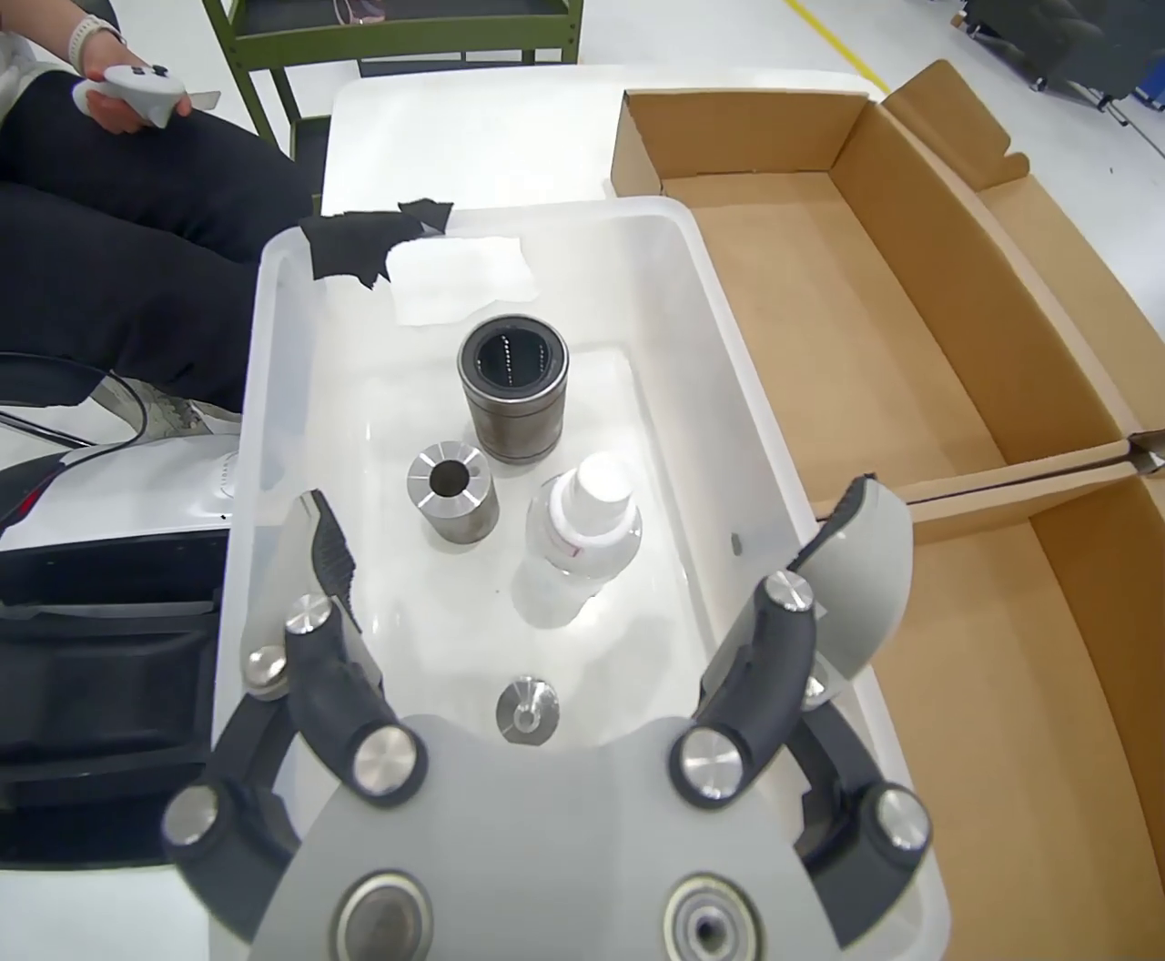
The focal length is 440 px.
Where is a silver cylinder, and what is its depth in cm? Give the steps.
Position in the image: (450, 481)
Edges: (413, 503), (492, 483)
Span in pixels = sqrt((492 - 413)**2 + (503 - 483)**2) = 81 px
Physical span ~ 3.5 cm
Depth = focal length * physical span / span in pixels = 440 * 3.5 / 81 = 19.0 cm
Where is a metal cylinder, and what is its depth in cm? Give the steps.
Position in the image: (511, 361)
Edges: (503, 460), (518, 315)
Span in pixels = sqrt((518 - 503)**2 + (460 - 315)**2) = 146 px
Physical span ~ 7.7 cm
Depth = focal length * physical span / span in pixels = 440 * 7.7 / 146 = 23.2 cm
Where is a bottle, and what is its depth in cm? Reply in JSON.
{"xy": [584, 525], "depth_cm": 11.8}
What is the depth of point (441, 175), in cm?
35.1
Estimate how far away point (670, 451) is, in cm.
25.6
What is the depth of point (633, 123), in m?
0.286
